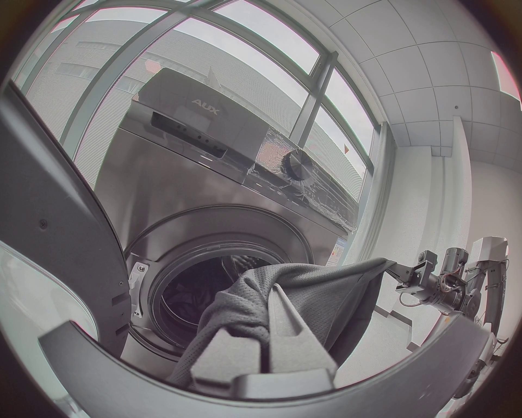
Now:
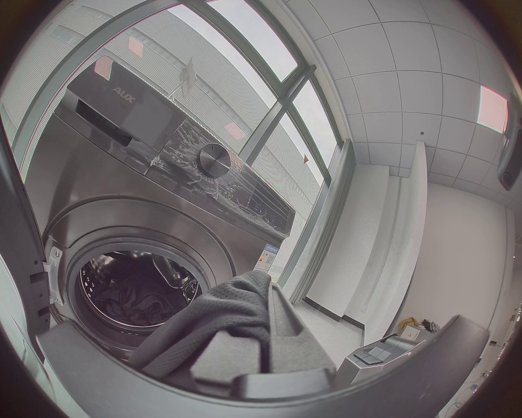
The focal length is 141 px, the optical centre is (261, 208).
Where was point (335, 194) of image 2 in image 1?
[379, 182]
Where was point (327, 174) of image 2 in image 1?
[369, 162]
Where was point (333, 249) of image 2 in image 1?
[381, 241]
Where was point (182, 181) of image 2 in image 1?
[275, 186]
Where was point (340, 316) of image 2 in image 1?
[388, 312]
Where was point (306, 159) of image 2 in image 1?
[346, 149]
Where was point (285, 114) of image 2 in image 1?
[320, 106]
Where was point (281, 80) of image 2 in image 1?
[308, 72]
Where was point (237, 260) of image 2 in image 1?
[316, 256]
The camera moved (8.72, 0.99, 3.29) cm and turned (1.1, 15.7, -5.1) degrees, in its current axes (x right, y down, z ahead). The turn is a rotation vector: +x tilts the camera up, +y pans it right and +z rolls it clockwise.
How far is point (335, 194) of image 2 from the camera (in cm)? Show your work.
Same point in image 1: (379, 182)
Lens distortion: too large to triangulate
Depth: about 194.1 cm
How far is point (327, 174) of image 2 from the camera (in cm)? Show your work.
Same point in image 1: (369, 162)
Lens distortion: too large to triangulate
Depth: about 211.3 cm
